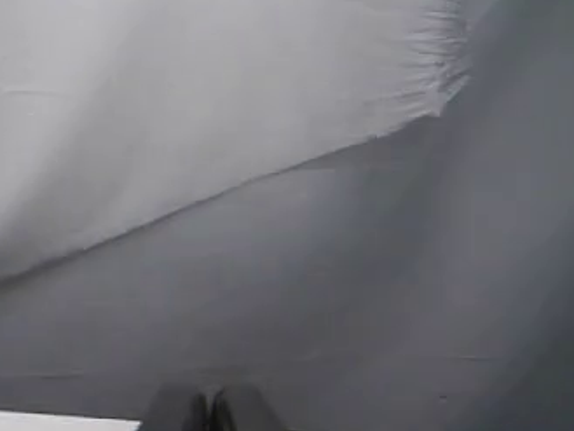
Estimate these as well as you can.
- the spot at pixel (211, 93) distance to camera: 846 millimeters
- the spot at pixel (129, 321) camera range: 966 millimeters
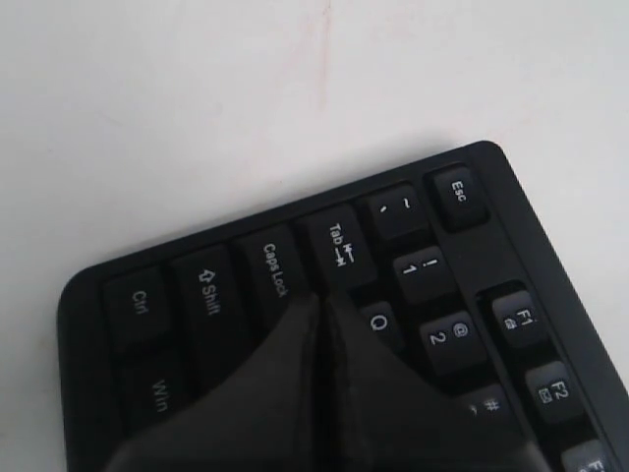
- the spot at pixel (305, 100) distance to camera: 176 millimeters
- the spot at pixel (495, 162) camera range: 147 millimeters
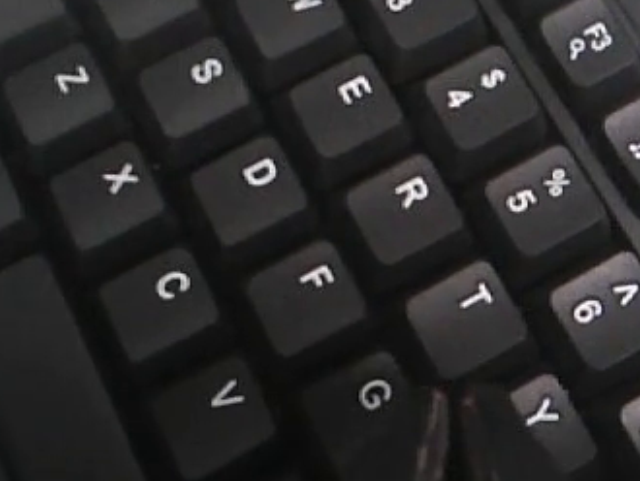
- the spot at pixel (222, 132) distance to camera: 151 millimeters
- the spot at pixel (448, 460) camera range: 100 millimeters
